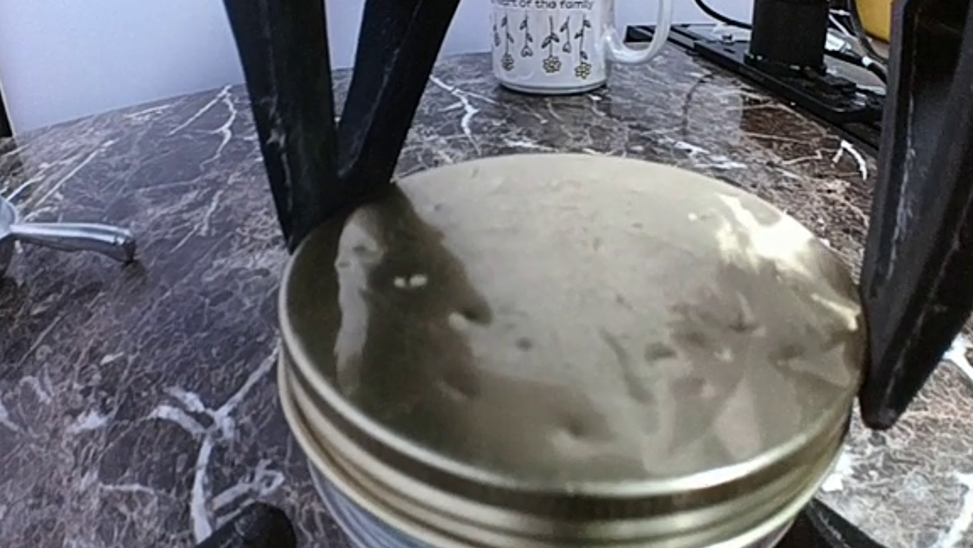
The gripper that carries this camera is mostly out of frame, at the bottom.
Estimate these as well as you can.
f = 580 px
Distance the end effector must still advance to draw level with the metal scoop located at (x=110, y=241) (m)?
I'd say 0.124 m.

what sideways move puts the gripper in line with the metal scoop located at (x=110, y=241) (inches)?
Close to 7.0 in to the left.

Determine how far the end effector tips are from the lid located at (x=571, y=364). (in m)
Something like 0.051 m.

